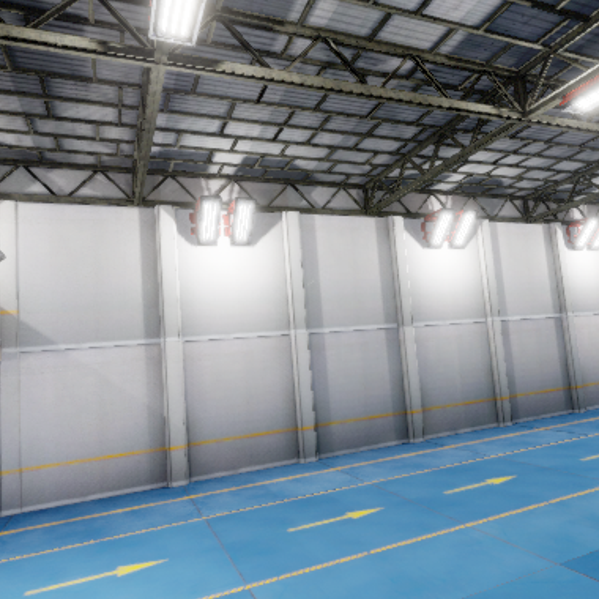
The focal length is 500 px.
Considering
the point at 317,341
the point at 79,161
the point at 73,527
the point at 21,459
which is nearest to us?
the point at 73,527

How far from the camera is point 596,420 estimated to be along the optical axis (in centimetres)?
1768

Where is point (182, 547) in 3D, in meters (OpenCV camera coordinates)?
(-2.09, 4.53, 9.46)

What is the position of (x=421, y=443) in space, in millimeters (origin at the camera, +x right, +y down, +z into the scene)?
(4185, 4881, 16726)

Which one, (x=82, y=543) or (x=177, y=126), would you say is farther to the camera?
(x=177, y=126)

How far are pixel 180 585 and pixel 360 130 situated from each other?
11083mm

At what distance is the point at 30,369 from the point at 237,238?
21.5 ft

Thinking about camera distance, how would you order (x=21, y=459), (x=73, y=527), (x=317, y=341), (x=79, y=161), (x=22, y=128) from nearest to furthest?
(x=73, y=527) → (x=22, y=128) → (x=21, y=459) → (x=79, y=161) → (x=317, y=341)

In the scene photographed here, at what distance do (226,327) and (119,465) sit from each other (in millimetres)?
4738

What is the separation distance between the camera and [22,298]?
1399 centimetres

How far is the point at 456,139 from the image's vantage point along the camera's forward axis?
13.1 meters

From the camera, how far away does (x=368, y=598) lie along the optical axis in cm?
667

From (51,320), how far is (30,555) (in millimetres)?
6106

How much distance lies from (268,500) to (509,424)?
10.8 meters

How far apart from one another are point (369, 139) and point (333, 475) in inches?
369

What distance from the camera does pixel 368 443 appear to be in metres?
16.7

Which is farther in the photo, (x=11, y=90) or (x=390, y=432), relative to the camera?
(x=390, y=432)

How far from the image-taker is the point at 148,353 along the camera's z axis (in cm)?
1482

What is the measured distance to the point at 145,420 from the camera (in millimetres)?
14559

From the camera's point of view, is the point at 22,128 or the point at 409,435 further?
the point at 409,435

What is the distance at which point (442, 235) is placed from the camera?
1818 centimetres

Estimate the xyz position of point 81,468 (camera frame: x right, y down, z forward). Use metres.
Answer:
(-5.65, 4.46, 13.90)

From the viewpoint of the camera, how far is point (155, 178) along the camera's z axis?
15575 millimetres
